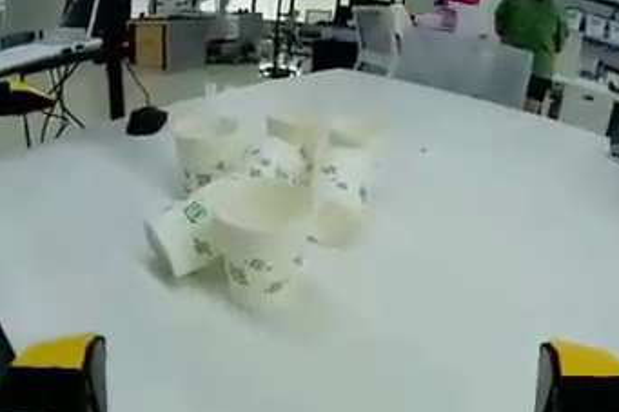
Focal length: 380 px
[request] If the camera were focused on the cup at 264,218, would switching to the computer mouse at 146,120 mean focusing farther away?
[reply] yes
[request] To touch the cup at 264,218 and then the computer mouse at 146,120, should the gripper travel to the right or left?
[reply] left
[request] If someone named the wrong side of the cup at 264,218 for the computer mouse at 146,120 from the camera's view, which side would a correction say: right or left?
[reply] left
